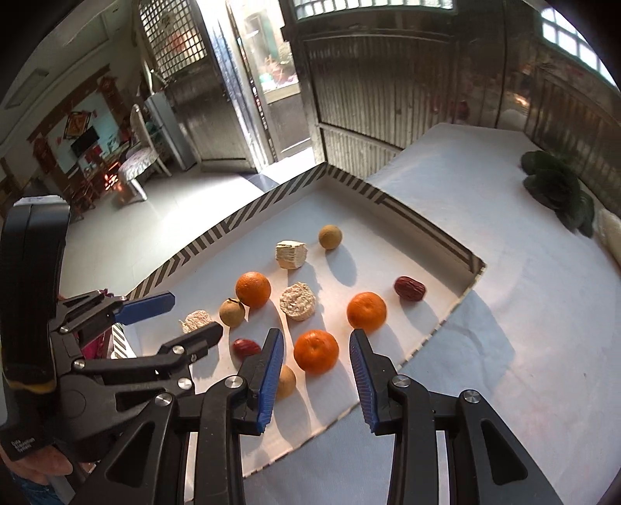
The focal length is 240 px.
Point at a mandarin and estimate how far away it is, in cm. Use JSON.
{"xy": [367, 307], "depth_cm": 17.4}
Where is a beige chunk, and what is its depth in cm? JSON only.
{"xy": [298, 300], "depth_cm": 19.6}
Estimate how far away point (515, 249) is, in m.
0.202
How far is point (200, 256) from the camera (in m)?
0.254
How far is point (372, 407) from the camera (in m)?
0.070
